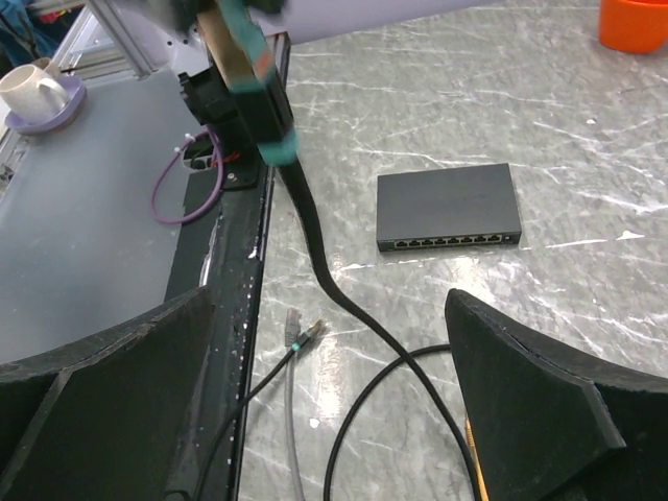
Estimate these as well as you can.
I'd like to know which is nearer the camera: the surface at column 68, row 199 or the surface at column 593, row 219.

The surface at column 593, row 219

In this image, which is closer: the surface at column 323, row 22 or the surface at column 482, row 164?

The surface at column 482, row 164

Depth check: is the surface at column 408, row 248 in front of the surface at column 413, row 469 from the camera's point of view?

No

How long would a straight line from the surface at column 482, row 164 to the surface at column 68, row 199 be?

65.3 centimetres

How far is the surface at column 44, row 476 from where the picture was taken?

7.0 centimetres

how far is it the surface at column 44, row 476 to the surface at column 413, row 469

35.4 centimetres

If you measured straight from the surface at column 593, row 219 to the surface at column 408, row 248 with a ruler, what would you get?

20.7 centimetres

